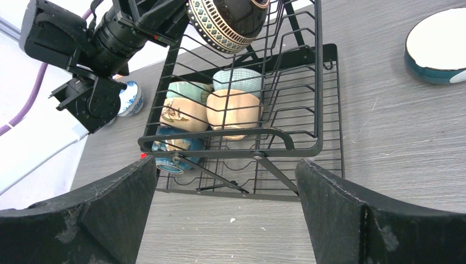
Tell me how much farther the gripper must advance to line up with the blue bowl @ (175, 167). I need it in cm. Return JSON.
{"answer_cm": 17.7}
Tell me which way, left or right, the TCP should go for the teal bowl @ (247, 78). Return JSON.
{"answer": "right"}
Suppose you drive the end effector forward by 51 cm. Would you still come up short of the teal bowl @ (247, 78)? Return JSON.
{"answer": false}
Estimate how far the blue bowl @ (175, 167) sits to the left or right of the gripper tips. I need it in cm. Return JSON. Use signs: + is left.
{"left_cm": 10.7}
